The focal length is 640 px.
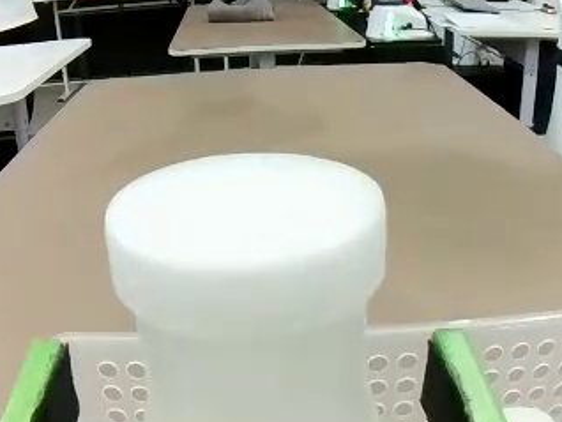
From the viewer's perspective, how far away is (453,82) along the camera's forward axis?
36.25 inches

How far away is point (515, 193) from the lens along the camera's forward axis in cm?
54.1

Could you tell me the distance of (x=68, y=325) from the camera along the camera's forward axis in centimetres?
37.6

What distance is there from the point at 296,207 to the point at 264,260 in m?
0.016

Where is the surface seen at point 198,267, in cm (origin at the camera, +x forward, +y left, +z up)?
(10.2, 1.3, -0.9)

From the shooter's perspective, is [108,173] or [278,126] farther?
[278,126]

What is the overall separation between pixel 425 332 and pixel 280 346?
144 millimetres

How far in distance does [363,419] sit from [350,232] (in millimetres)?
45

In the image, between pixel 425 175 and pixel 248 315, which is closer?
pixel 248 315

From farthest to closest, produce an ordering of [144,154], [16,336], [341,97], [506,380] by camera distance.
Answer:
[341,97] → [144,154] → [16,336] → [506,380]

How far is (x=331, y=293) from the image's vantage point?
106mm

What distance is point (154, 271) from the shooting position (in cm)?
10.5

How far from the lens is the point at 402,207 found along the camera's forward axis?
52.3 cm

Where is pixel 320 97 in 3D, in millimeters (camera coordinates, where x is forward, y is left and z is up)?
(853, -54, 152)

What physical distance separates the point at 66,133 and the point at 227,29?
1554mm

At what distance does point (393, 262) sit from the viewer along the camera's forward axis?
0.440 metres

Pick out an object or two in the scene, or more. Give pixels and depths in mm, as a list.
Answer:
- flask (251,338): 107 mm

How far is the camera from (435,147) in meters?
0.658
